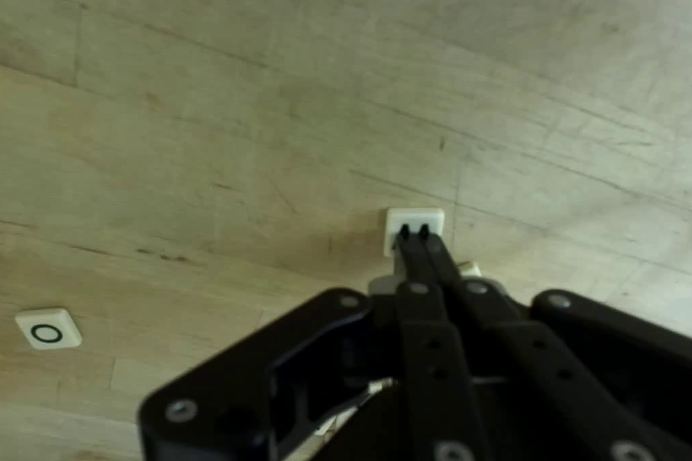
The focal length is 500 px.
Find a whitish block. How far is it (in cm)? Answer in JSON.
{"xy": [46, 324], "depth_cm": 19.0}
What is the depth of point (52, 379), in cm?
21.6
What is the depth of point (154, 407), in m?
0.087
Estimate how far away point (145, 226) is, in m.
0.169
